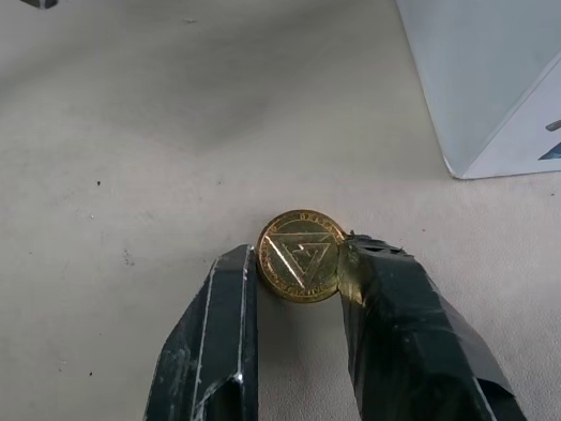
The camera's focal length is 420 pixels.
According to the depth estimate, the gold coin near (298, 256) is 0.101 metres from the camera.
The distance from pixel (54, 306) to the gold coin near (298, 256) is 0.061 metres.
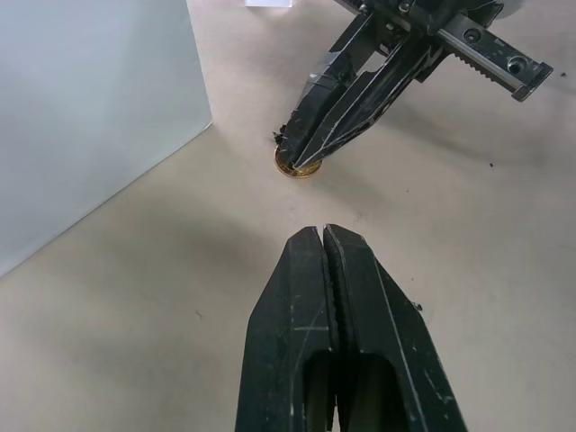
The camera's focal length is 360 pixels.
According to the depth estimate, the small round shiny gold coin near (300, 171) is 0.160 metres from the camera.
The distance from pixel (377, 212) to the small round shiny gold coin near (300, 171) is 0.038 metres.
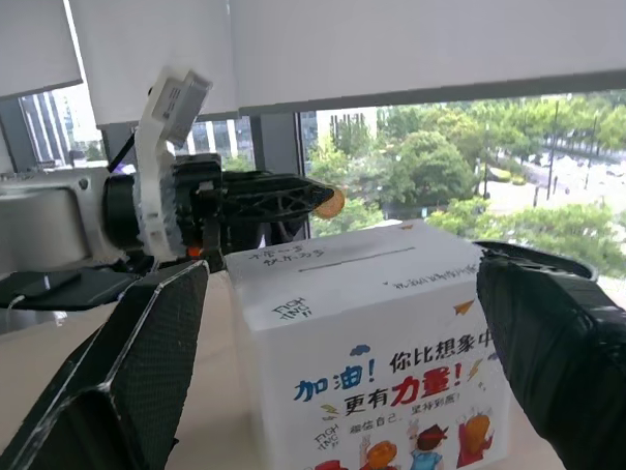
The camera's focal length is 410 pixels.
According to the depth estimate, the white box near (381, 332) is 0.208 metres from the camera.
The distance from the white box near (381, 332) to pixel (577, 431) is 0.142 metres.
